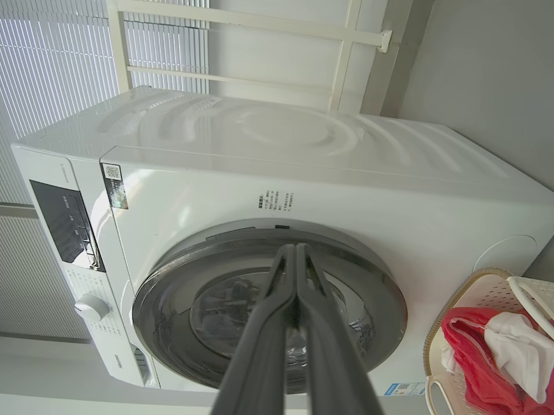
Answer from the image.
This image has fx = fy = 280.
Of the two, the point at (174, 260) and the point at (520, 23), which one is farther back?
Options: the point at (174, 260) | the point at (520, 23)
the point at (520, 23)
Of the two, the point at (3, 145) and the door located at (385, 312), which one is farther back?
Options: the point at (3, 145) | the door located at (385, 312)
the point at (3, 145)
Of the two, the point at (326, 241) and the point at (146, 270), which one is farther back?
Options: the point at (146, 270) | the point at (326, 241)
the point at (146, 270)
